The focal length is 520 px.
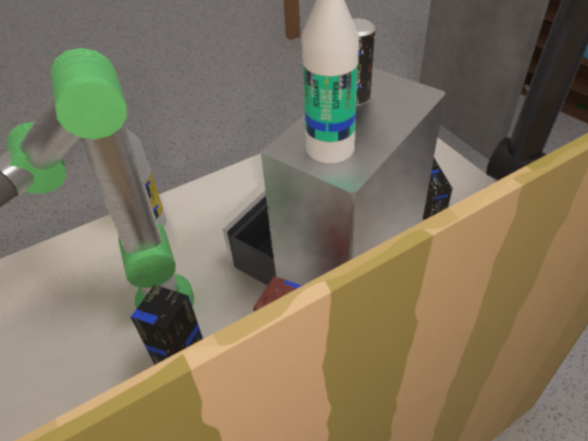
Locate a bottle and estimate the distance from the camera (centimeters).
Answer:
(329, 63), 67.8 centimeters

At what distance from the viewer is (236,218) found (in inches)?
43.61

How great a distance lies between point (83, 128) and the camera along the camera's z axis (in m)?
0.738

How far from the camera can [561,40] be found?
37.32 inches

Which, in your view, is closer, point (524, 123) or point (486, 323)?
point (486, 323)

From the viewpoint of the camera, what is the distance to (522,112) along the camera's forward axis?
3.512 ft

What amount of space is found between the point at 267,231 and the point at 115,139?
1.612 ft

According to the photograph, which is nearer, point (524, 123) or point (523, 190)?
point (523, 190)

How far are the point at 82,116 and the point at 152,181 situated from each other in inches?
18.61

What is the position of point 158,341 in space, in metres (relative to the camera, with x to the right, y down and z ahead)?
(-0.226, 0.203, 0.893)

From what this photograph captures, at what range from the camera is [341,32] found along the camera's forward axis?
658mm

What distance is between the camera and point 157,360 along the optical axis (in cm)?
95.7

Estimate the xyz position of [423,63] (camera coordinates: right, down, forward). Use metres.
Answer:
(0.653, -0.792, 2.598)

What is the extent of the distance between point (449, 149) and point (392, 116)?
62.0cm

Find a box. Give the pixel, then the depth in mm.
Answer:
[166,323], 852 mm

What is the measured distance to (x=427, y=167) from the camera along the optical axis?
101.7 centimetres

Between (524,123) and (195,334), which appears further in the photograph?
(524,123)

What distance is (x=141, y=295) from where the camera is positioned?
1.101 metres

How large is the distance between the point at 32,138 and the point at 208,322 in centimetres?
47.1
